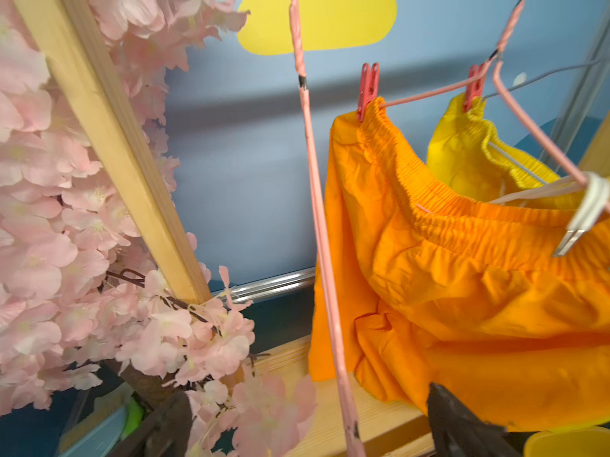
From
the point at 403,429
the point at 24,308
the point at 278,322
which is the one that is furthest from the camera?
the point at 278,322

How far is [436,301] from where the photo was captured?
304 mm

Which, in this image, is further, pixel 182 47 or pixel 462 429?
pixel 182 47

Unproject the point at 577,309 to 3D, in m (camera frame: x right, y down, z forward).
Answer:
(0.203, 0.056, 0.184)

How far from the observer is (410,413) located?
40.6 centimetres

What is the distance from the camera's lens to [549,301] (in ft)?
0.647

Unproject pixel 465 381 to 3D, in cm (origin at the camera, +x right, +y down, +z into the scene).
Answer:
(19.2, 17.2, 29.2)

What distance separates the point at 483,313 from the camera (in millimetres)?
242

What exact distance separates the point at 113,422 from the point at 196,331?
1.381 feet

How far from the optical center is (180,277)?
190mm

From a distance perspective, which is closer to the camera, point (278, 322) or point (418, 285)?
point (418, 285)

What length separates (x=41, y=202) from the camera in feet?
0.502

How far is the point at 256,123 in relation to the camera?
0.442 m

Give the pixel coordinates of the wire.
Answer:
(348, 419)

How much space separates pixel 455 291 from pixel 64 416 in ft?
2.141

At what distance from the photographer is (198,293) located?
205mm

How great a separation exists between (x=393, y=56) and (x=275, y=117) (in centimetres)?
21.3

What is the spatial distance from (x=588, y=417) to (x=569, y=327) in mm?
70
